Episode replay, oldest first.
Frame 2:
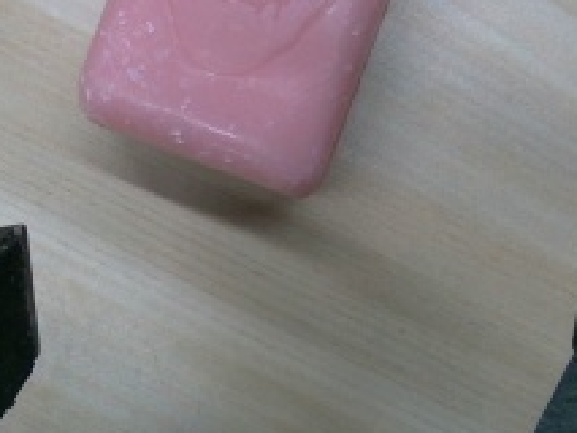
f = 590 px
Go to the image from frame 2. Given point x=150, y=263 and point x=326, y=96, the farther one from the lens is point x=150, y=263.
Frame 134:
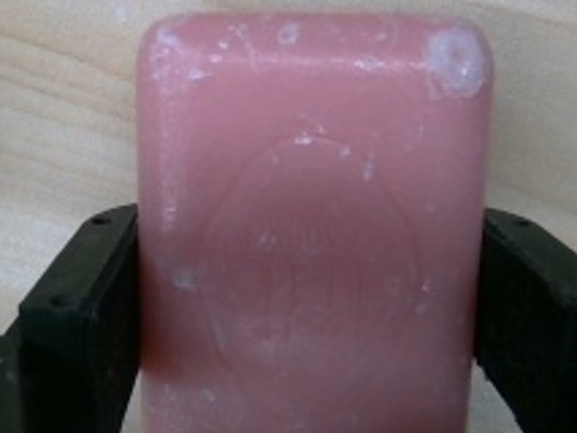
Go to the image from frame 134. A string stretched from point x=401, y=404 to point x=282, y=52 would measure 5cm.
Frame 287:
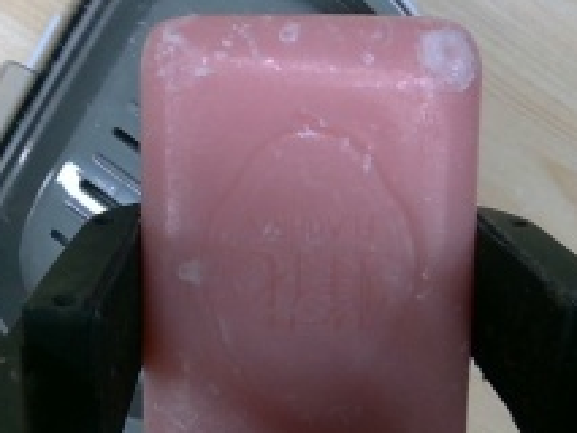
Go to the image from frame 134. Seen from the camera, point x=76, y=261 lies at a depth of 8cm.
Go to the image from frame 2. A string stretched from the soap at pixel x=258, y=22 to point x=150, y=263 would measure 6cm.
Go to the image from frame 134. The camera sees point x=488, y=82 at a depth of 8cm.
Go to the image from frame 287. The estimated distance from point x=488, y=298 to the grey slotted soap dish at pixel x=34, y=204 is 12cm.
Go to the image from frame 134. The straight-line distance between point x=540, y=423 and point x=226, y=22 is 7cm.
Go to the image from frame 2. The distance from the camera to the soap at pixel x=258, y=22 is 11cm.
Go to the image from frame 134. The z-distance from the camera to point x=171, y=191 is 8cm.
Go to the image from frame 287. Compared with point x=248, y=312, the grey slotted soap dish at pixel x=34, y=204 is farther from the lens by 7cm.
